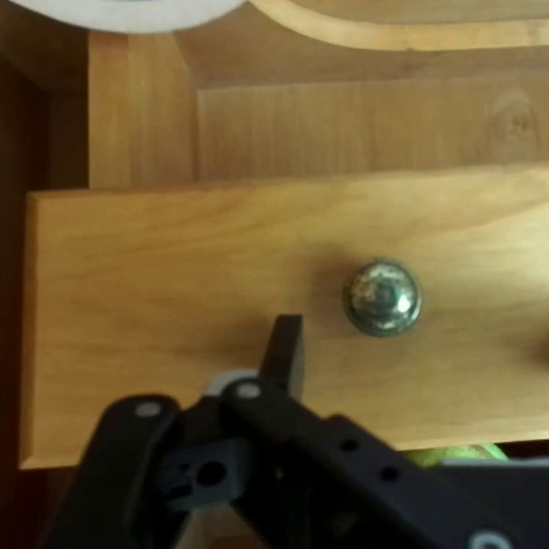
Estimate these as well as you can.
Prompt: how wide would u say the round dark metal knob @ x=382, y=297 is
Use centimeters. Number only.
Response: 2.2

